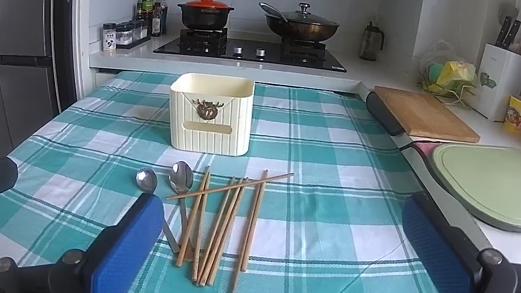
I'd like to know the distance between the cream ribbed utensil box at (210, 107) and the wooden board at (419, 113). About 20.6 inches apart.
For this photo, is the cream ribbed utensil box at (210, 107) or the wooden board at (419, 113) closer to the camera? That's the cream ribbed utensil box.
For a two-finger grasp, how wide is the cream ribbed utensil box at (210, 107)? 6.3 inches
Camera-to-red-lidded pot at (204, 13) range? Close to 44.3 inches.
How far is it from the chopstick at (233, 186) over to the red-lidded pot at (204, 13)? About 34.3 inches.
